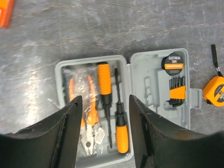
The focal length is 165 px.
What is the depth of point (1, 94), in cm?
27.0
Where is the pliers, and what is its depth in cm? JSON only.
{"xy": [88, 116], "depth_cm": 28.5}
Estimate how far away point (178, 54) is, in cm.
32.9
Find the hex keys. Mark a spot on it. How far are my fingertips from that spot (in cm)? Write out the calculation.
Where the fingertips would meet: at (105, 101), depth: about 14.9 cm
Hex keys: at (176, 93), depth: about 33.0 cm
Forward = object depth - fingertip depth = 33.0 - 14.9 = 18.1 cm
Right of the fingertips: about 14.1 cm
Down from the fingertips: about 0.9 cm
Total distance = sqrt(forward^2 + right^2 + down^2) = sqrt(18.1^2 + 14.1^2 + 0.9^2) = 23.0 cm
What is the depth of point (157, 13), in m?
0.317
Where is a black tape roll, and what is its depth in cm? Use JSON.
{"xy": [173, 63], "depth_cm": 31.8}
